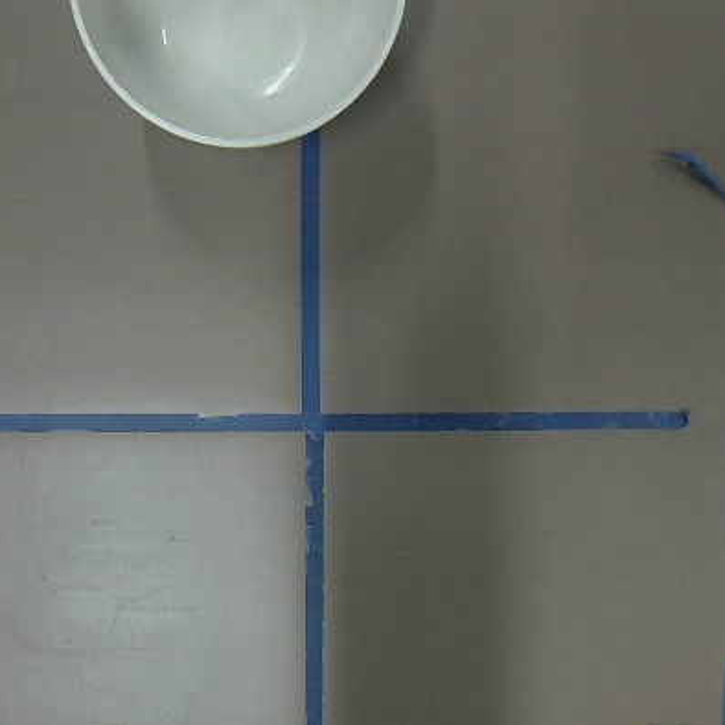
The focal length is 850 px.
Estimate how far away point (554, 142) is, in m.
0.449
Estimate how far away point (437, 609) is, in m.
0.479
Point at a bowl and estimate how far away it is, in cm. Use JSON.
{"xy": [223, 72], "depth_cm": 43.2}
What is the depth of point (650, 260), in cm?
45.7
